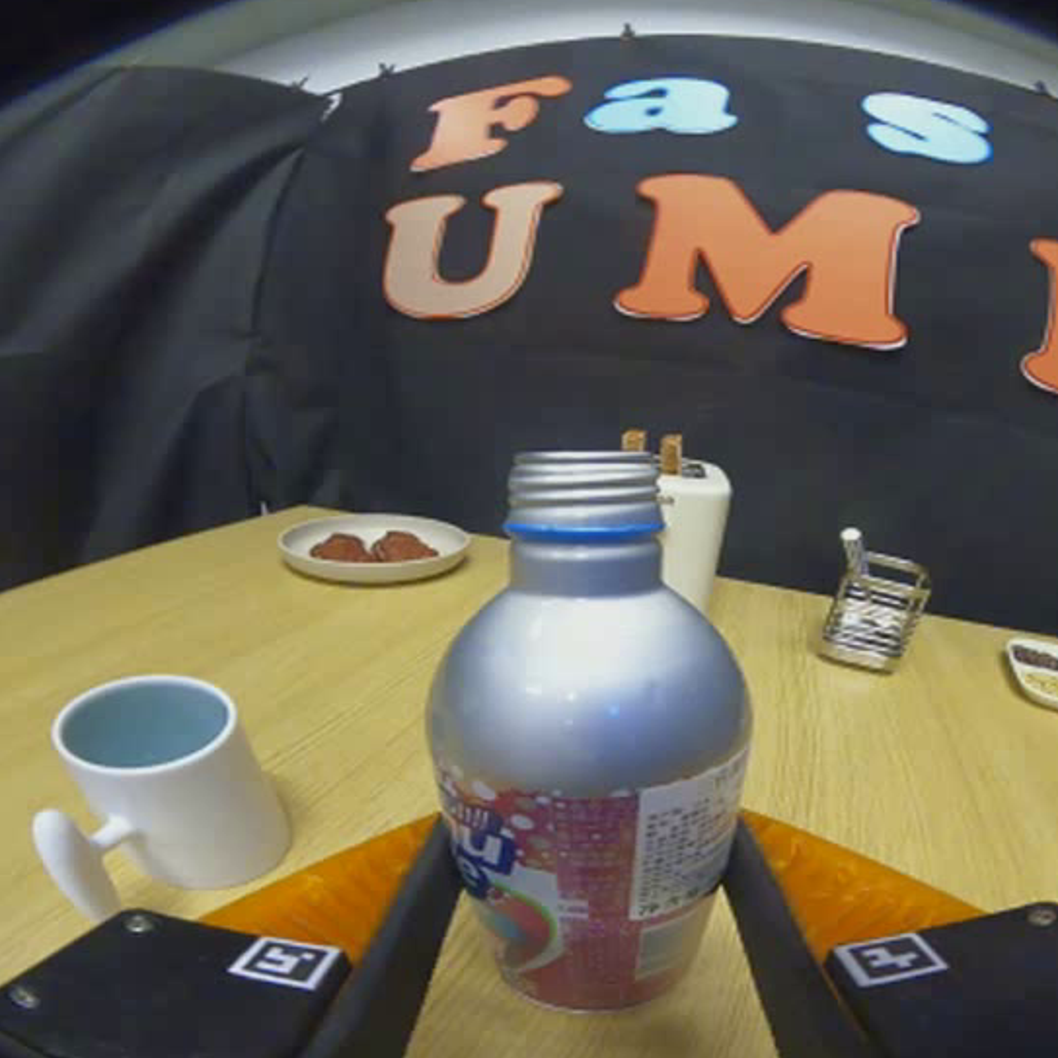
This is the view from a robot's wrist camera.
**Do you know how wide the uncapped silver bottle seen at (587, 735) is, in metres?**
0.06

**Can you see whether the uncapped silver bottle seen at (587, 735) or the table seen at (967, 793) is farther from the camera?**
table

